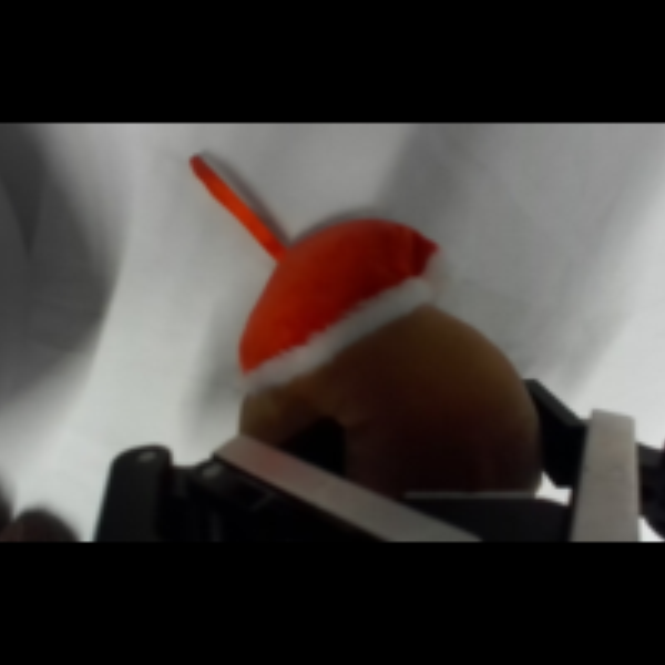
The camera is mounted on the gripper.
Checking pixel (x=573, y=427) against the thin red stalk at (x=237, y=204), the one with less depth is pixel (x=573, y=427).
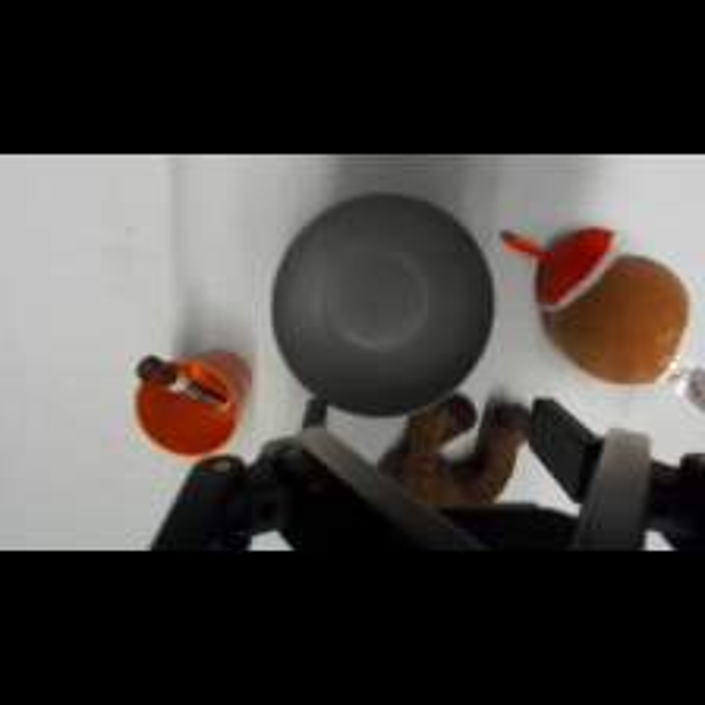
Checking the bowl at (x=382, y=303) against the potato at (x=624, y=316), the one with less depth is the potato.
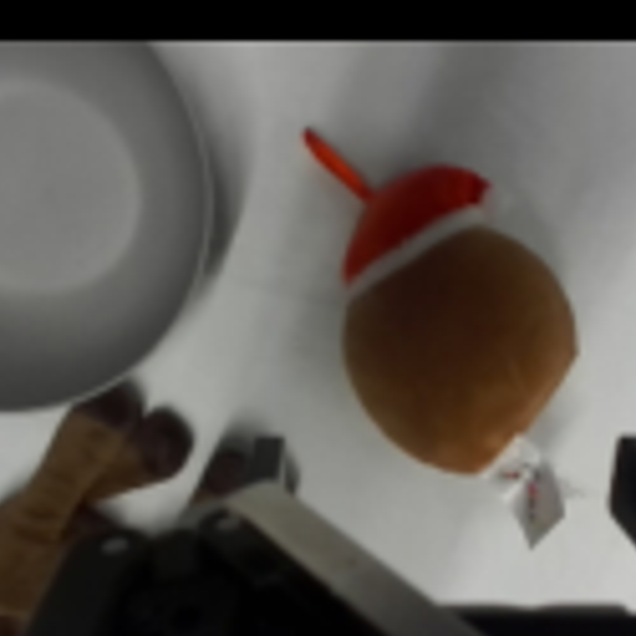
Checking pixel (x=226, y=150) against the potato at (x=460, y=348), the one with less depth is the potato at (x=460, y=348).
